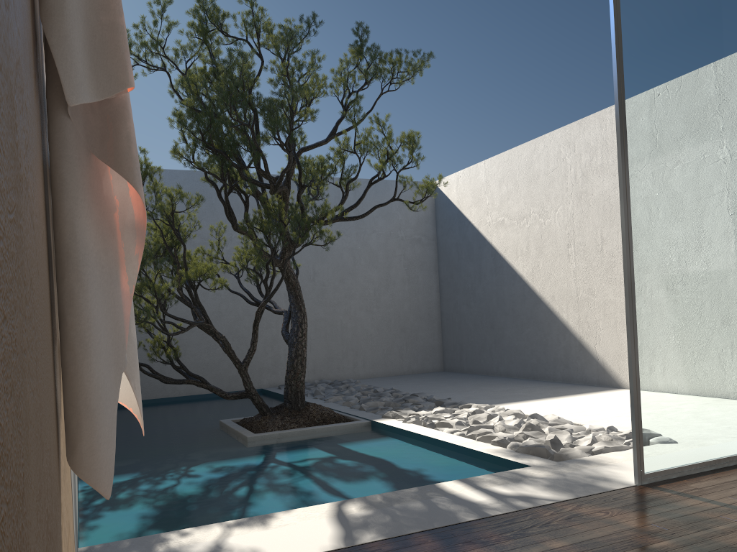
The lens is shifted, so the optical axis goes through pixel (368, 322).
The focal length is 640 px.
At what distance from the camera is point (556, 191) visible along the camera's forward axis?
6.93m

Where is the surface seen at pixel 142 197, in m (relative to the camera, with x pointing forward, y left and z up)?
(1.20, 0.43, 0.24)

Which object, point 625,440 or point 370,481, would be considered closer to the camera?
point 370,481

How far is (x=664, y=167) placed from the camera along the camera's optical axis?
296cm

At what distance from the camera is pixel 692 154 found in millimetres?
3038

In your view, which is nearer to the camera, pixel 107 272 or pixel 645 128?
pixel 107 272

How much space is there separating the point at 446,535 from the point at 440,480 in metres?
0.99

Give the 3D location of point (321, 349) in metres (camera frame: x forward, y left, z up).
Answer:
(8.47, 0.63, -0.37)

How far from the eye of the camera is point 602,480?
2.95m

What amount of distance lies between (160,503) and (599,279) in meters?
4.88

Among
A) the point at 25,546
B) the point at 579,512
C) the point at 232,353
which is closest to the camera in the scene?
the point at 25,546

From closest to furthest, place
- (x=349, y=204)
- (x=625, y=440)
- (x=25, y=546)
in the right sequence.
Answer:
(x=25, y=546) < (x=625, y=440) < (x=349, y=204)

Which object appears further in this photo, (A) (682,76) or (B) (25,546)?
(A) (682,76)

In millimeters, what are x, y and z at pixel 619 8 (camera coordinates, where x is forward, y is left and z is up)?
(2843, -1120, 1400)

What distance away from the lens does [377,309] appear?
8.83 m

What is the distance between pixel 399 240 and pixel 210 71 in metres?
4.88

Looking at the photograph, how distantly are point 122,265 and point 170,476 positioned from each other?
273cm

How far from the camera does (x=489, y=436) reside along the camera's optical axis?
3.99 m

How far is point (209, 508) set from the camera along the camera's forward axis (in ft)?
9.89

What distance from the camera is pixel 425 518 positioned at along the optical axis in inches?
99.7

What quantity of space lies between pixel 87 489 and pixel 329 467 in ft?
4.40

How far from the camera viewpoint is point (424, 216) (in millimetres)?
9160

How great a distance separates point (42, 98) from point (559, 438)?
3.38 meters
